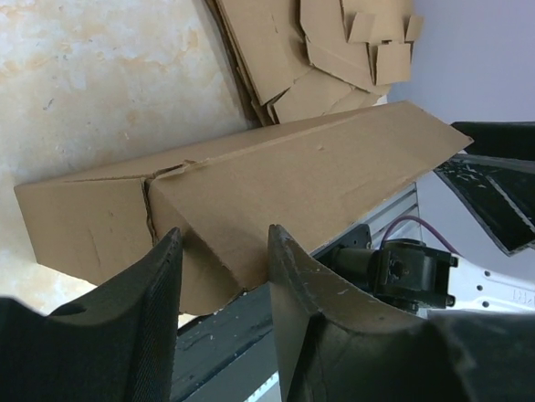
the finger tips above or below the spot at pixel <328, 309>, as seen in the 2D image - above
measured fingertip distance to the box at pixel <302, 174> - 6.4 centimeters
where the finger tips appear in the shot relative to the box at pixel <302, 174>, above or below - below
